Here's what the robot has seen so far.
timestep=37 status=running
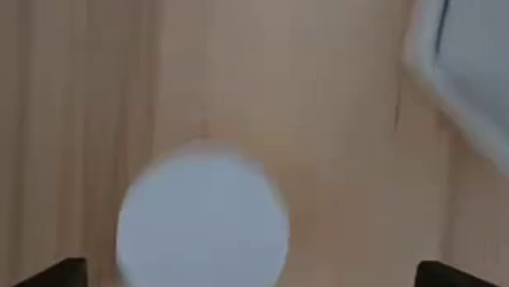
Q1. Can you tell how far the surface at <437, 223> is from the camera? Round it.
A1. 21 centimetres

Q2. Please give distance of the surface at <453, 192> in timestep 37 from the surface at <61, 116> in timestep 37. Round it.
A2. 15 centimetres

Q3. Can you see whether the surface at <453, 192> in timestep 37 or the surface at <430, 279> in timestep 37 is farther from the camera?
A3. the surface at <453, 192> in timestep 37

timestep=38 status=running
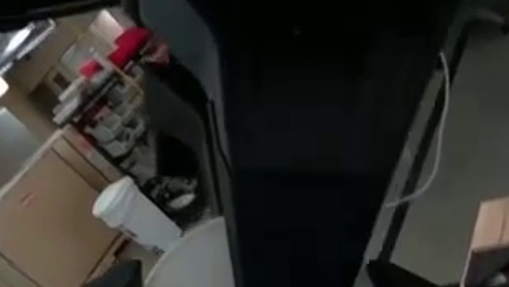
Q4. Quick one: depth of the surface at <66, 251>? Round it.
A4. 412 centimetres

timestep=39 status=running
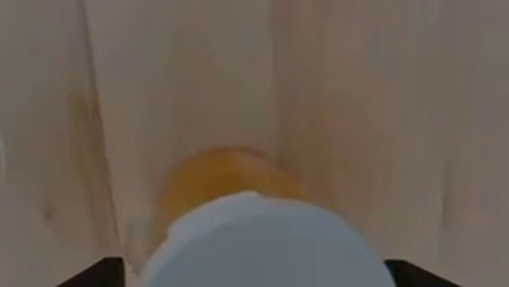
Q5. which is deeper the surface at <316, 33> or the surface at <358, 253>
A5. the surface at <316, 33>

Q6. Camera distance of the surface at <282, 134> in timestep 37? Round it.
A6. 21 centimetres

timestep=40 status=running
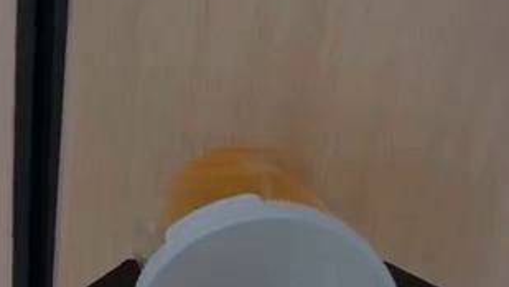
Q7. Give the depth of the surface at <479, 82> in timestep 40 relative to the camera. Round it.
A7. 14 centimetres

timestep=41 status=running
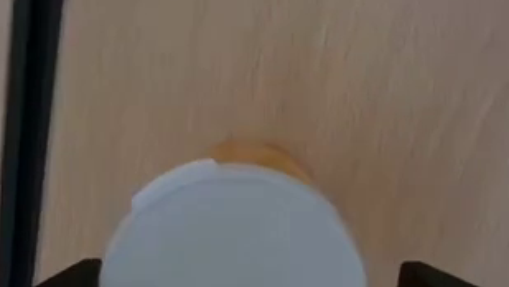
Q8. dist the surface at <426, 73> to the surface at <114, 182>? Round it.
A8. 9 centimetres

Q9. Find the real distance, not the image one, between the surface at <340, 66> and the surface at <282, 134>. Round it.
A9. 2 centimetres

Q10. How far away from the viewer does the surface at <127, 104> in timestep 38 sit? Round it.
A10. 460 centimetres

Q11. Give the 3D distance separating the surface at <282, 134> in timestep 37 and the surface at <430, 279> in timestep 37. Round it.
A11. 11 centimetres

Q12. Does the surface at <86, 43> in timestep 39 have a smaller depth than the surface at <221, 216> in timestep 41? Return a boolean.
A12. false

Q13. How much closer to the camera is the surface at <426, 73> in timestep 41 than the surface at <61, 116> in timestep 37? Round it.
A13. 6 centimetres

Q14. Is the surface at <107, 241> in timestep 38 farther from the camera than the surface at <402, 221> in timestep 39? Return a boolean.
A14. true

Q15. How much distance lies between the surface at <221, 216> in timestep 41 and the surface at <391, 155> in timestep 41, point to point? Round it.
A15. 8 centimetres

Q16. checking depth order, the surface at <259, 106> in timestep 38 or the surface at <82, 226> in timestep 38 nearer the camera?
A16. the surface at <259, 106> in timestep 38

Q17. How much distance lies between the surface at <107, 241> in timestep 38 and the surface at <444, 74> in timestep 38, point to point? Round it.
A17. 290 centimetres

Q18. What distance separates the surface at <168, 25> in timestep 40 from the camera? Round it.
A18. 14 centimetres

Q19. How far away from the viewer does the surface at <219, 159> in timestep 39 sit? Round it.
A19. 14 centimetres

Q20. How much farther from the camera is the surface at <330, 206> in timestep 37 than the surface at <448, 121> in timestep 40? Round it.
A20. 7 centimetres

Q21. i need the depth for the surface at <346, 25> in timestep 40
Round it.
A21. 14 centimetres

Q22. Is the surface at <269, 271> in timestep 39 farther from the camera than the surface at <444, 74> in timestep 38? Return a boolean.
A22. false

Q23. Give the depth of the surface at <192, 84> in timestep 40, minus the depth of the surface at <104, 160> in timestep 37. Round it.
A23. -6 centimetres

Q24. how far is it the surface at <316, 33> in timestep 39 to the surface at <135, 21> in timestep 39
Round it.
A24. 5 centimetres

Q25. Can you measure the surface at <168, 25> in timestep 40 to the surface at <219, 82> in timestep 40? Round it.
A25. 2 centimetres

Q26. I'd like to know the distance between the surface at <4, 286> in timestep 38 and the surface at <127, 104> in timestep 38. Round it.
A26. 181 centimetres

